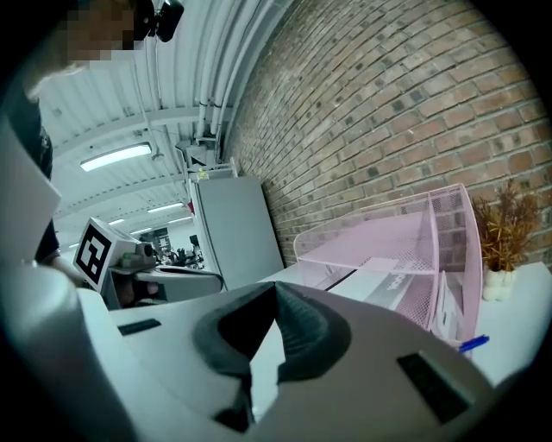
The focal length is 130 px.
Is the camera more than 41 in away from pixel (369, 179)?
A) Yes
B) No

B

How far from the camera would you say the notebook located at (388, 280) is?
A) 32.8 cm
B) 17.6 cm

B

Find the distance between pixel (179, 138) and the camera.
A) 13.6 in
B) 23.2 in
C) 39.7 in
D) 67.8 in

D

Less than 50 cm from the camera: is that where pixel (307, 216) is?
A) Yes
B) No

B

